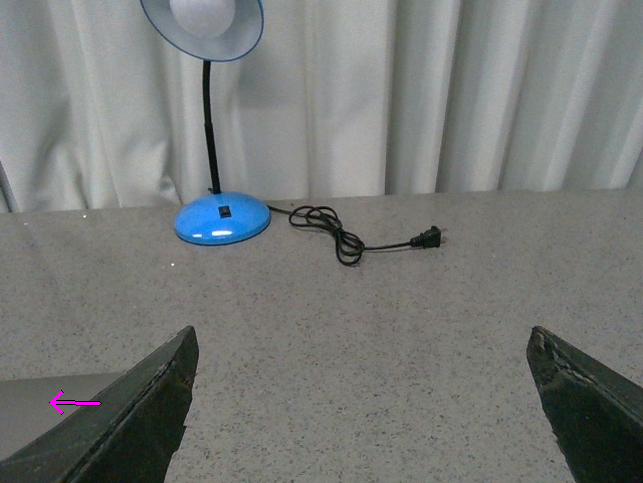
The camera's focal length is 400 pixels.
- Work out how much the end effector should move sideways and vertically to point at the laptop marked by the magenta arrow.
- 23.0 cm left and 20.4 cm down.
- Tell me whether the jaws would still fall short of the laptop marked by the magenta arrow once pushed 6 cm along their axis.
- Yep.
